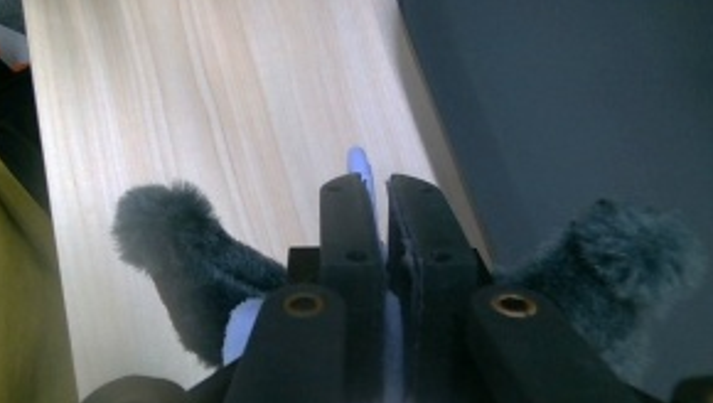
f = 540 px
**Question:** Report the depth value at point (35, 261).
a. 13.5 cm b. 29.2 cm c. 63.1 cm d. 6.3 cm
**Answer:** b

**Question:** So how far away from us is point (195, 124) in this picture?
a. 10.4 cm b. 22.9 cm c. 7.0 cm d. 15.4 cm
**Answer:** b

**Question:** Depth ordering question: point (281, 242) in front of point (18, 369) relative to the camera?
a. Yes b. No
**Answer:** a

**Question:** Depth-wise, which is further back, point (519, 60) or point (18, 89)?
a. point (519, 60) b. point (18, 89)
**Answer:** b

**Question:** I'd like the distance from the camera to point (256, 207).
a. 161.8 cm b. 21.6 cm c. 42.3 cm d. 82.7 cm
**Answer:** b

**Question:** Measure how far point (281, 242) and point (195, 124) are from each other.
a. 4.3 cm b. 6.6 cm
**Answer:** b

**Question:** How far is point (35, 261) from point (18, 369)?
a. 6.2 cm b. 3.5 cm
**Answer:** a

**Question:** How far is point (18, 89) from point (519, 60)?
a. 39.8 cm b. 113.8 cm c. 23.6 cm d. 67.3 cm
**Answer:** a

